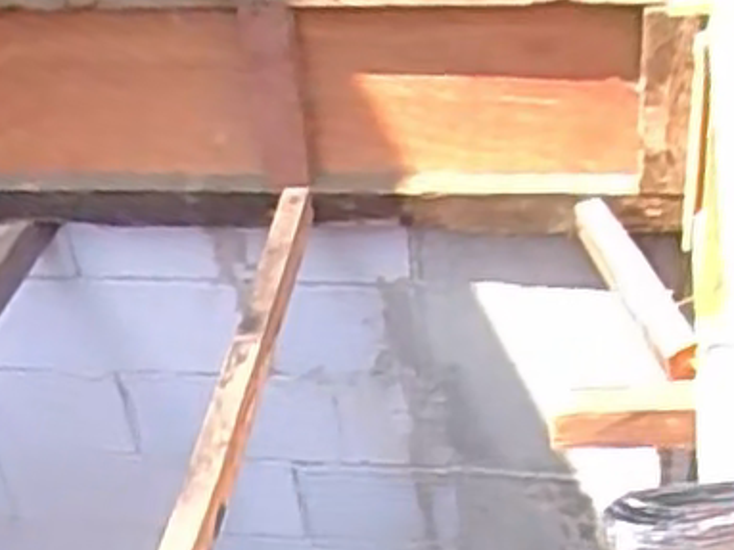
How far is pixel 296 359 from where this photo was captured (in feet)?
7.168

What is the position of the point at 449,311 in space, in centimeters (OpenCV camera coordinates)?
(13.6, 6.0, 204.9)

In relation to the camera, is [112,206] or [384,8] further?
[112,206]

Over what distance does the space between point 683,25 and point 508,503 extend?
3.247 feet

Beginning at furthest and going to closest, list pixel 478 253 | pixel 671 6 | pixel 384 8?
pixel 478 253 > pixel 384 8 > pixel 671 6

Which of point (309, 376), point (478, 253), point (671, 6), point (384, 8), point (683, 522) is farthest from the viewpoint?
point (309, 376)

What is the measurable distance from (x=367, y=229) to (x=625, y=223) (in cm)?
39.6

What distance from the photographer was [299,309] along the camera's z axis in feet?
6.931

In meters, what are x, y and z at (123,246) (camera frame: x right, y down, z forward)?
(-0.404, -0.047, 2.107)

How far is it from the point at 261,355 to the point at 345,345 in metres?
0.555

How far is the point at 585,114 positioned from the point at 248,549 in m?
1.194

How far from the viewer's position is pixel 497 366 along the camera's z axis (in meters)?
2.082

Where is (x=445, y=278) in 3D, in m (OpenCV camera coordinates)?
(0.126, 0.007, 2.002)

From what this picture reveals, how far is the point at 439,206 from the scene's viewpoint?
6.034ft

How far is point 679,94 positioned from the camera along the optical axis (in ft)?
5.380

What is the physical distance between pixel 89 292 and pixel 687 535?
5.278 feet

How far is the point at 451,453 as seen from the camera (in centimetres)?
220.5

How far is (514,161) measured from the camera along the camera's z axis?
72.77 inches

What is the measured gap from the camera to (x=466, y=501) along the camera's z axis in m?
2.255

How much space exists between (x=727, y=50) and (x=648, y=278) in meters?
0.431

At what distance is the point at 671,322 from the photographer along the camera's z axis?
72.23 inches

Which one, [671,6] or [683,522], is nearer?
[683,522]
